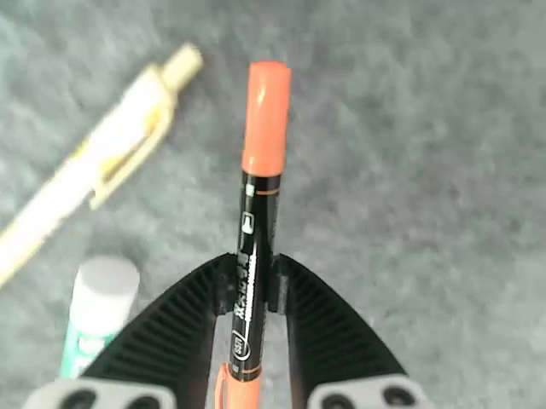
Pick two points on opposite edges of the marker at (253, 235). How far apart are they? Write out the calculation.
Real size ≈ 1.0 cm
Endpoints: (239, 234), (273, 237)
Size in the image = sqrt((273 - 239)^2 + (237 - 234)^2) = 34 px
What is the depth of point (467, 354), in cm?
19.3
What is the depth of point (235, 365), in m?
0.13
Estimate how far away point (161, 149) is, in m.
0.12
